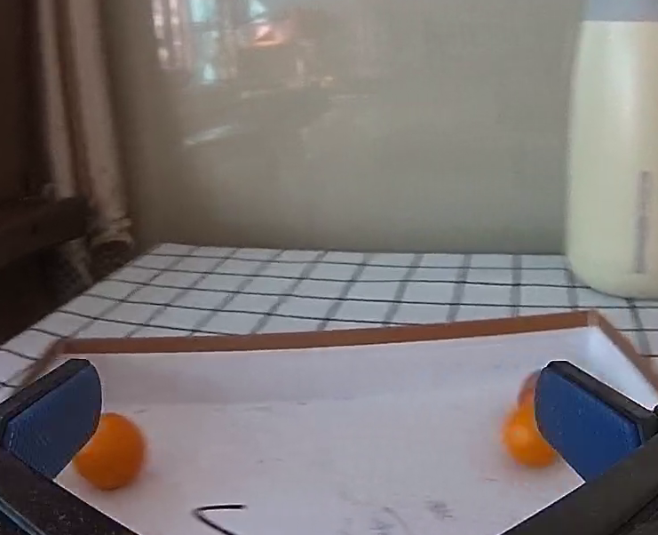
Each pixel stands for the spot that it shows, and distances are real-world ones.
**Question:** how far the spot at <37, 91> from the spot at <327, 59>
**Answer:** 32.8 cm.

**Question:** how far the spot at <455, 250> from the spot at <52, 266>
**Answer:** 43.5 cm.

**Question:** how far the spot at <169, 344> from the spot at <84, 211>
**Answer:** 37.3 cm.

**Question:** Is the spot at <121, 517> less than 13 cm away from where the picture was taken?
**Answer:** No.

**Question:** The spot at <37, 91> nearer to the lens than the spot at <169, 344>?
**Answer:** No.

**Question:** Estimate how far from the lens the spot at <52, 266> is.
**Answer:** 69.0 cm.

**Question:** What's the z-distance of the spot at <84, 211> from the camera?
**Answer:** 70.0 cm.

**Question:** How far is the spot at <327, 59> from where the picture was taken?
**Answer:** 65.1 cm.

